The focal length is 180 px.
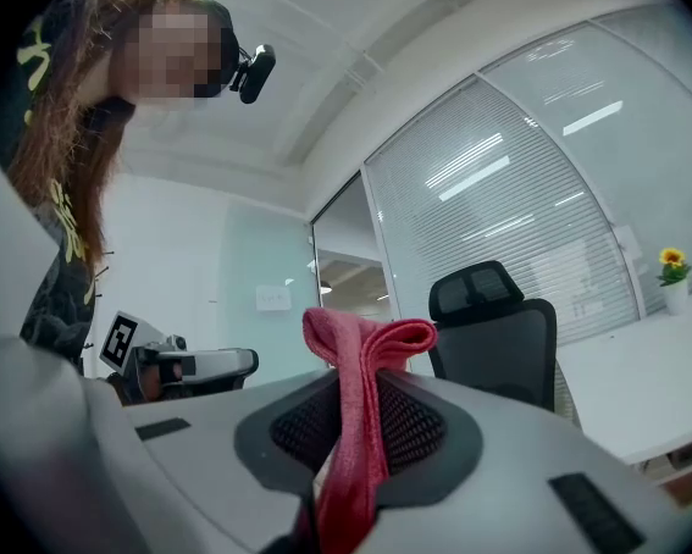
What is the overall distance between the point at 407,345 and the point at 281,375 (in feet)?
4.956

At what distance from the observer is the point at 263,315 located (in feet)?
4.568

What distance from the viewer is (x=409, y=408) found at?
0.216 feet

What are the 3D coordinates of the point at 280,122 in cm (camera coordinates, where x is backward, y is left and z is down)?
(-183.3, 85.0, -188.4)

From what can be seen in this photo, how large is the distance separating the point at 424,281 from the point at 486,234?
0.378 metres

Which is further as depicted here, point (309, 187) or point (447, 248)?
point (309, 187)

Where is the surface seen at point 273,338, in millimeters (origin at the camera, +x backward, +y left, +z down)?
(-1378, 573, 482)

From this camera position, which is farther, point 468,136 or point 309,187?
point 309,187

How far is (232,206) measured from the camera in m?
1.584

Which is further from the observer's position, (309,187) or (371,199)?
(309,187)

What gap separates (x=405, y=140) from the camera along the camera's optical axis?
106.3 cm

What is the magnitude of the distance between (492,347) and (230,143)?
3.133 meters

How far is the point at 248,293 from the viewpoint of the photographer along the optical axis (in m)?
1.385

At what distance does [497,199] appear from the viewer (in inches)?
24.44

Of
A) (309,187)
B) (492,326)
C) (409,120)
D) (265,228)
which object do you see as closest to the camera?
(492,326)

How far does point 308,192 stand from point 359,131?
3.137 ft

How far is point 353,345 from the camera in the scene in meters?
0.093

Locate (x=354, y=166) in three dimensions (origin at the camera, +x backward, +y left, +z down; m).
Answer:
(-1.466, -0.060, -0.964)

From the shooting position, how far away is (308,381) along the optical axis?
8.4 cm

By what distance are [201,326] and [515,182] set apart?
77.72 inches

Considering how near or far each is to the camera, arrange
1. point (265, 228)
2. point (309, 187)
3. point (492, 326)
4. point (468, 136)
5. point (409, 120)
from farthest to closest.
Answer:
1. point (309, 187)
2. point (265, 228)
3. point (409, 120)
4. point (468, 136)
5. point (492, 326)

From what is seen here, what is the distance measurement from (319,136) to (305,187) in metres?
0.736

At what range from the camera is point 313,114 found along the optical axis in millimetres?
1700
